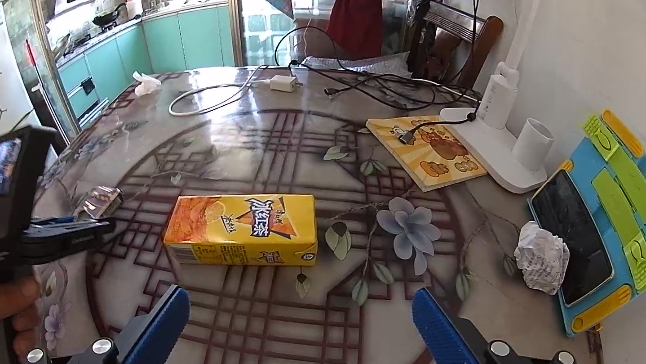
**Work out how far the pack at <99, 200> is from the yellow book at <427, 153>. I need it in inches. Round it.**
approx 17 inches

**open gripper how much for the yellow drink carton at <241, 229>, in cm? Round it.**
Best guess: 6 centimeters.

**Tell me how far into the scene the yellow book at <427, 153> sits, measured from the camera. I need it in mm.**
That's 349 millimeters.

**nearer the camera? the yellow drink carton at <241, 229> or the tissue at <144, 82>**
The yellow drink carton, by the look of it.

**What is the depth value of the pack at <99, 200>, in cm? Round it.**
27 centimeters or so.

